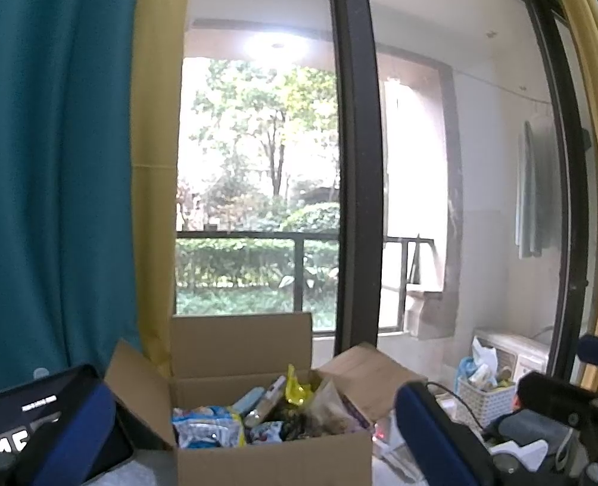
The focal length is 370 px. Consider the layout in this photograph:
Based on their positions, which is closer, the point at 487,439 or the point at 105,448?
the point at 105,448

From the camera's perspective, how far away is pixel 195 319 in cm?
60.4

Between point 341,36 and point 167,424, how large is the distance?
2.635ft

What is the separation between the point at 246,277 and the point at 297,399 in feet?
0.880

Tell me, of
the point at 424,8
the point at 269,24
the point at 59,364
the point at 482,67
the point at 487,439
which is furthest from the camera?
the point at 482,67

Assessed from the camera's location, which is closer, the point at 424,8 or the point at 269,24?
the point at 269,24

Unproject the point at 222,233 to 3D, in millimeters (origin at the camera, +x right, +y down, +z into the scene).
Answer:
(-148, -19, 700)

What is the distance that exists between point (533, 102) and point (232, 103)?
998 mm

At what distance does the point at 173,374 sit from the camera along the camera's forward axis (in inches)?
22.88

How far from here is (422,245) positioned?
86.3 cm

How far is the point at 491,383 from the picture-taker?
58.4 cm

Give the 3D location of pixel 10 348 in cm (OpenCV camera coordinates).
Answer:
(-45.1, 15.5, 42.2)

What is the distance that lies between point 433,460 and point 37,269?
563mm

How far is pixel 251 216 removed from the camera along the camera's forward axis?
71.5 cm

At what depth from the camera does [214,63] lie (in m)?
0.671

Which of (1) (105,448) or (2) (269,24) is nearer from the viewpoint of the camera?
(1) (105,448)

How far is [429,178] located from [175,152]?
1.970 ft

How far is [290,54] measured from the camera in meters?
0.718

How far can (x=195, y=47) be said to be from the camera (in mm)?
655

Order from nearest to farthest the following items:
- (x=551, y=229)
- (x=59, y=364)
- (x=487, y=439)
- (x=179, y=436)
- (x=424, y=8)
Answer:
(x=179, y=436) < (x=59, y=364) < (x=487, y=439) < (x=424, y=8) < (x=551, y=229)

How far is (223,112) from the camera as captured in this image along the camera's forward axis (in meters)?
0.685

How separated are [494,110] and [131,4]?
955 millimetres

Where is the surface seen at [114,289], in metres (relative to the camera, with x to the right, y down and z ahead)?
(-0.280, 0.066, 0.501)
